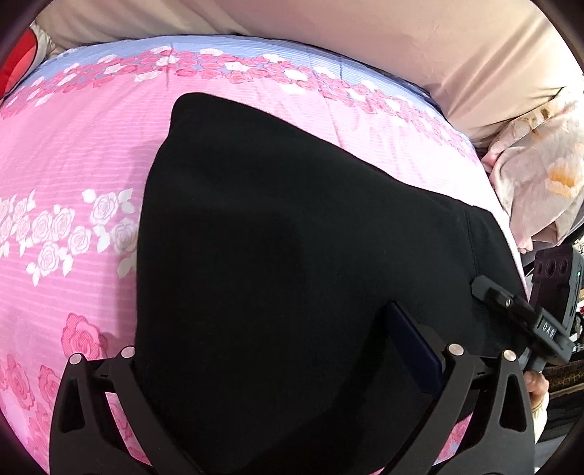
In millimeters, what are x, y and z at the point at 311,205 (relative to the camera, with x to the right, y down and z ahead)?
(11, -17, 119)

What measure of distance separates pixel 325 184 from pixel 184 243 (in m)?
0.082

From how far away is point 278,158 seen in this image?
0.122m

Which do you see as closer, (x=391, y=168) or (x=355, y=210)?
(x=355, y=210)

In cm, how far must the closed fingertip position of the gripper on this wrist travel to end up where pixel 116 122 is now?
20.9

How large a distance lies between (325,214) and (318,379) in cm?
8.4

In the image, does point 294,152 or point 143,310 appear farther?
point 294,152

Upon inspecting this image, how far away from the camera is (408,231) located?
0.141 metres

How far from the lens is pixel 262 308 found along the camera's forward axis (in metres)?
0.094

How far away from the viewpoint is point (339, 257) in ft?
0.378

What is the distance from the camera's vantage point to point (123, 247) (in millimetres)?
103

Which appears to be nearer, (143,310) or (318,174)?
(143,310)

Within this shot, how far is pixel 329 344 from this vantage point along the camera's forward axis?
98mm

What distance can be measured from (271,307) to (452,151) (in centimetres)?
48.4

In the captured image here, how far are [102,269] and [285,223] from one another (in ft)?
0.357

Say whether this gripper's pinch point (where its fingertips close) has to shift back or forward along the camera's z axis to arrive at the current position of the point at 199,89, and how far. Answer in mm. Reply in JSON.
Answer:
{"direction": "forward", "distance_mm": 55}

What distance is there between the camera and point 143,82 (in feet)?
0.547

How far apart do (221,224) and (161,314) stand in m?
0.049

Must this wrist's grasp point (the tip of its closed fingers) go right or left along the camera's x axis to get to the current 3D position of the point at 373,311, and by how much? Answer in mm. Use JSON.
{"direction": "right", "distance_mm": 45}

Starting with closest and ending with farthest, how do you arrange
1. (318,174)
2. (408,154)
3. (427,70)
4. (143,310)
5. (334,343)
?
(143,310)
(334,343)
(318,174)
(408,154)
(427,70)

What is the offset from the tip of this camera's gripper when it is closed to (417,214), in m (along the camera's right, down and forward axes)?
(0.096, -0.053, 0.021)

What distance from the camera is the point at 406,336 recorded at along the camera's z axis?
8.5cm

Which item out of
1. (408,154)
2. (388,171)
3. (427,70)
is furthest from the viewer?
(427,70)

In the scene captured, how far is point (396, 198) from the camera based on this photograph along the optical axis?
14.6 cm

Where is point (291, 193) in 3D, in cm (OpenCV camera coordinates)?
(0.0, -2.4, 11.7)

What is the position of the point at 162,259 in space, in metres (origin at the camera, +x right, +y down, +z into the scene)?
(-0.056, 0.009, 0.086)
